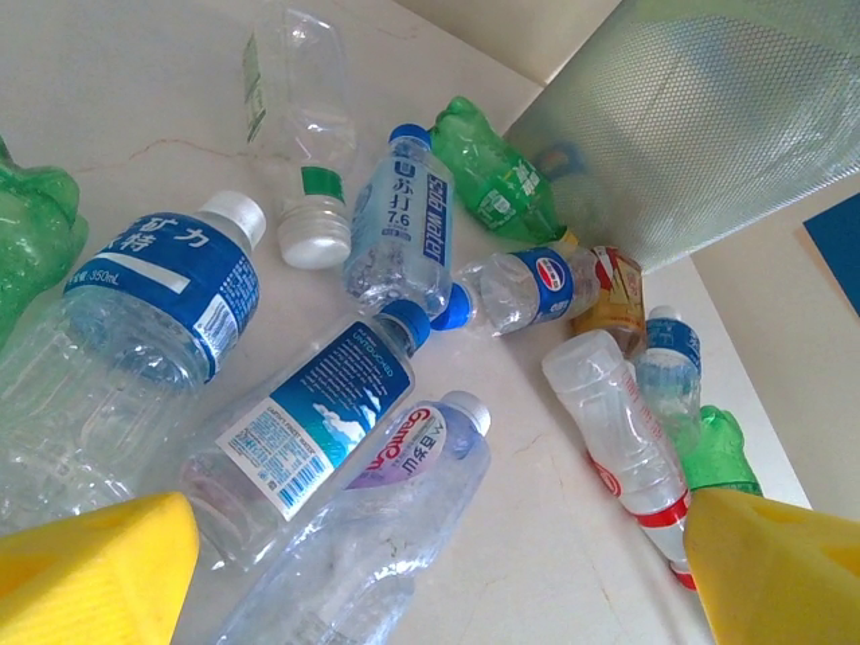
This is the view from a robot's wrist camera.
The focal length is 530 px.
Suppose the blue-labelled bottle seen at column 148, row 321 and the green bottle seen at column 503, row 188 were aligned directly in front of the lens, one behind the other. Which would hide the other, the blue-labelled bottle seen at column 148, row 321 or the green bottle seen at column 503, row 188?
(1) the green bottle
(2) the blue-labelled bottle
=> (2)
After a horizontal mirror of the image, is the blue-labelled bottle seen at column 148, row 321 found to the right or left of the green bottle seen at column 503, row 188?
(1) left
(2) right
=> (2)
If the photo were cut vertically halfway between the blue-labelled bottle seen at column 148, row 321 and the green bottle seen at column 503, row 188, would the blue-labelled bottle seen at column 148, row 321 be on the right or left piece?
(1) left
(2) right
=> (1)
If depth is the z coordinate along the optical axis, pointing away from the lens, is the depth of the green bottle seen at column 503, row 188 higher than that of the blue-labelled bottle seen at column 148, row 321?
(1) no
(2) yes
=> (2)
